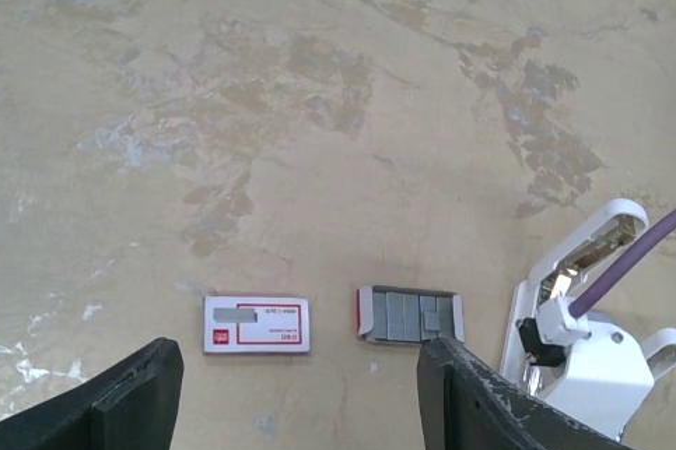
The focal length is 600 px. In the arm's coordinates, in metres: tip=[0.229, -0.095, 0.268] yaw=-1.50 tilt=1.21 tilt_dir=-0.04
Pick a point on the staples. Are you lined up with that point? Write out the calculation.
Staples: pixel (410, 315)
Where the gripper would land if lowered straight down: (206, 427)
Gap right in the image ≈ 0.138 m
Gap up in the image ≈ 0.081 m
Image right, in the arm's axes = (cos(yaw), sin(yaw)) = (cos(-1.50), sin(-1.50)) = (0.071, -0.997)
Image up, in the arm's axes = (-sin(yaw), cos(yaw)) = (0.997, 0.071)
Move = gap right × image right + gap up × image up = 0.138 × (0.071, -0.997) + 0.081 × (0.997, 0.071) = (0.091, -0.132) m
New position = tip + move = (0.229, -0.095) + (0.091, -0.132) = (0.320, -0.227) m
Length of the move = √(0.091² + (-0.132)²) = 0.160 m
Lined up (within 0.02 m)? 0.160 ≥ 0.02, so no
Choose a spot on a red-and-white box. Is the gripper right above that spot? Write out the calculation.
Red-and-white box: pixel (256, 324)
Where the gripper would land if lowered straight down: (206, 427)
Gap right in the image ≈ 0.026 m
Gap up in the image ≈ 0.064 m
Image right, in the arm's axes = (cos(yaw), sin(yaw)) = (cos(-1.50), sin(-1.50)) = (0.071, -0.997)
Image up, in the arm's axes = (-sin(yaw), cos(yaw)) = (0.997, 0.071)
Move = gap right × image right + gap up × image up = 0.026 × (0.071, -0.997) + 0.064 × (0.997, 0.071) = (0.066, -0.021) m
New position = tip + move = (0.229, -0.095) + (0.066, -0.021) = (0.295, -0.116) m
Length of the move = √(0.066² + (-0.021)²) = 0.069 m
Lined up (within 0.02 m)? 0.069 ≥ 0.02, so no
